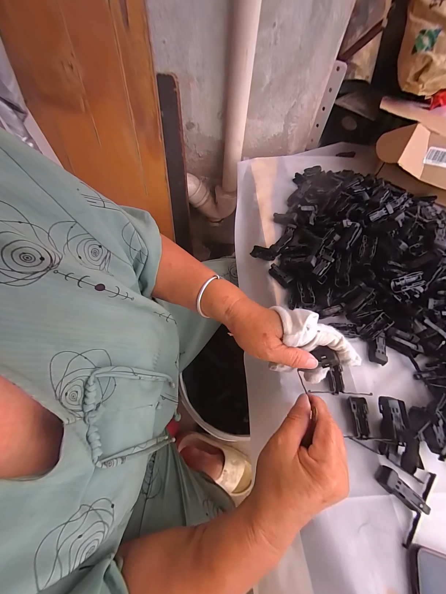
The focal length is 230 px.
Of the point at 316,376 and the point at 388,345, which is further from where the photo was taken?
the point at 388,345

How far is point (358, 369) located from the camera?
12.91 inches

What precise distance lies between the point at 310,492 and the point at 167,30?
2.612 ft

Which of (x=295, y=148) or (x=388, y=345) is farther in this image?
(x=295, y=148)

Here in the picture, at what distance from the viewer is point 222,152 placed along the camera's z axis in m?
0.68

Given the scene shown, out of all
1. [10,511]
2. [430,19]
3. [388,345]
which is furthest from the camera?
[430,19]

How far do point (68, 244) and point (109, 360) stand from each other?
113 mm

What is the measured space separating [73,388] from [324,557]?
30.1 centimetres

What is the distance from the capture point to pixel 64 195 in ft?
0.62

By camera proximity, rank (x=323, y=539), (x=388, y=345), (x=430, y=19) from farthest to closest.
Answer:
1. (x=430, y=19)
2. (x=388, y=345)
3. (x=323, y=539)

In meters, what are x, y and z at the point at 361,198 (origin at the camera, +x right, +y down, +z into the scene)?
(0.273, -0.195, 0.453)

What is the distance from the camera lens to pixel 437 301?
34.9 centimetres

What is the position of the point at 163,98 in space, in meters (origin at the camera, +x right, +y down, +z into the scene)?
(-0.139, -0.468, 0.541)

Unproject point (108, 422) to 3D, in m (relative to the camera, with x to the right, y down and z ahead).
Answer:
(-0.108, 0.118, 0.215)

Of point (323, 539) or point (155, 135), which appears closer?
point (323, 539)

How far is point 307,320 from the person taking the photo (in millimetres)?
232

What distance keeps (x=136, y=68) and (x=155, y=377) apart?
2.011ft

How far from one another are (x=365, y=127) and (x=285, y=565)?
35.58 inches

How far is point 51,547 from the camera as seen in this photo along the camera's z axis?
6.42 inches

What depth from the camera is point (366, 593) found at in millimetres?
220

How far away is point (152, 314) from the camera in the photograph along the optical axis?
28.4cm

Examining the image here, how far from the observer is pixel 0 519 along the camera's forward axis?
144 mm
